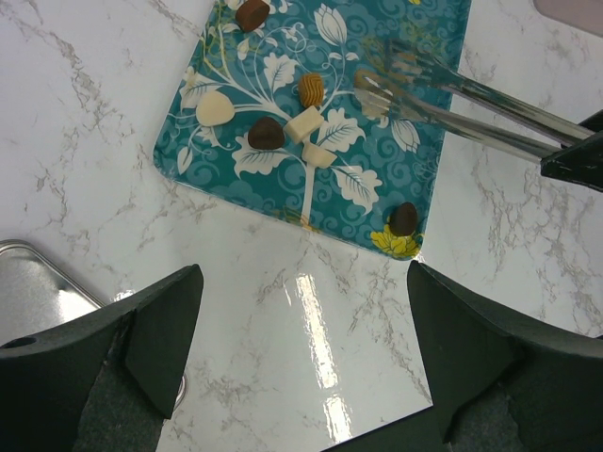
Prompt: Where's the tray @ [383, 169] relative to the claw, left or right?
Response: Right.

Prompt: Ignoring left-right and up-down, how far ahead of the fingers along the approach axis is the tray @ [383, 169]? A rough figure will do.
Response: 0.21 metres.

